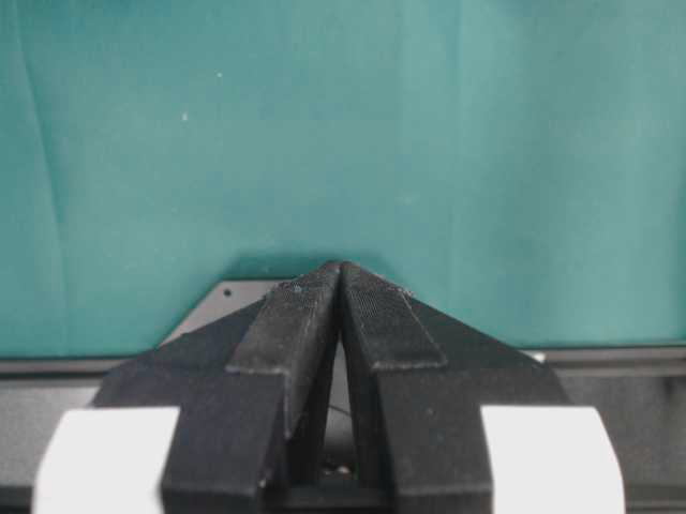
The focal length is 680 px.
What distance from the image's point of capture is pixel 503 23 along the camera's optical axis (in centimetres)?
38.9

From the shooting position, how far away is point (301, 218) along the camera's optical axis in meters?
0.420

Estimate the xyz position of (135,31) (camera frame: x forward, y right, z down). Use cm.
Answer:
(38.7, -11.1, -12.6)

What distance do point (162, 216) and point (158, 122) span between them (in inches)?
2.25

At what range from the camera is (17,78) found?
15.47 inches

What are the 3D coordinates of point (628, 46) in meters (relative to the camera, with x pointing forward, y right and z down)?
(0.394, 0.173, -0.120)

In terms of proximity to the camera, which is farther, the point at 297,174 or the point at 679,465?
the point at 679,465

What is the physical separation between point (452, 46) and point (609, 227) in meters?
0.150

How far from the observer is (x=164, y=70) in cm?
39.3

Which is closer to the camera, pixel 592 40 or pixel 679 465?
pixel 592 40

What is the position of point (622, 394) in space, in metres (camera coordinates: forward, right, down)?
(0.455, 0.195, 0.095)

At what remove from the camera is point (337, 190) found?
1.361 ft

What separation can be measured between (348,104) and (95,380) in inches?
9.52

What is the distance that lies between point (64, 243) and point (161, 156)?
83 mm

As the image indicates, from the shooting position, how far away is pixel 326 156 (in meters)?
0.409

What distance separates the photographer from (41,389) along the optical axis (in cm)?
44.9

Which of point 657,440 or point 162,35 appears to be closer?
point 162,35

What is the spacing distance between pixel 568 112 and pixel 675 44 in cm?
7.2

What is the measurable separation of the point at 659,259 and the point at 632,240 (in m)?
0.023

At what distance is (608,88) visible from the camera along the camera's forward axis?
0.400 meters

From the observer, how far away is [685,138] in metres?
0.410
